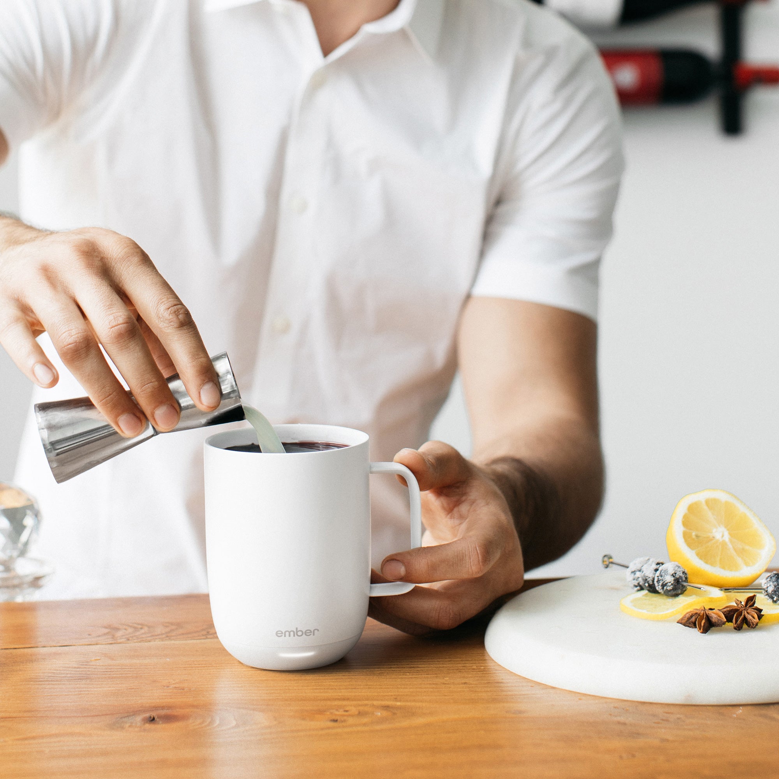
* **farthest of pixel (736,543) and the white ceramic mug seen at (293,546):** pixel (736,543)
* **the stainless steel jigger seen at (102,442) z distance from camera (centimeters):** 68.6
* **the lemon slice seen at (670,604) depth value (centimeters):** 71.0
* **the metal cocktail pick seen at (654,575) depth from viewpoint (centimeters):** 73.0
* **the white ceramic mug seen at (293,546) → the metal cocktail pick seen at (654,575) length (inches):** 8.0
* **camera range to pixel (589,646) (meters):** 0.673
